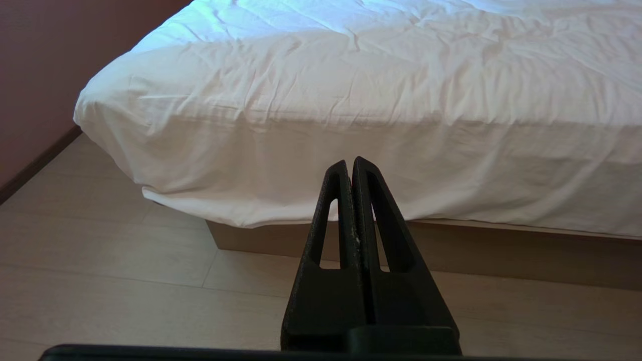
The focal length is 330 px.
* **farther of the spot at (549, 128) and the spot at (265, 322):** the spot at (265, 322)
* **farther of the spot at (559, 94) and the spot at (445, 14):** the spot at (445, 14)
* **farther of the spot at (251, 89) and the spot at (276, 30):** the spot at (276, 30)
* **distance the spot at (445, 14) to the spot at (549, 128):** 446 millimetres
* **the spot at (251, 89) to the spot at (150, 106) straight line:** 201 millimetres
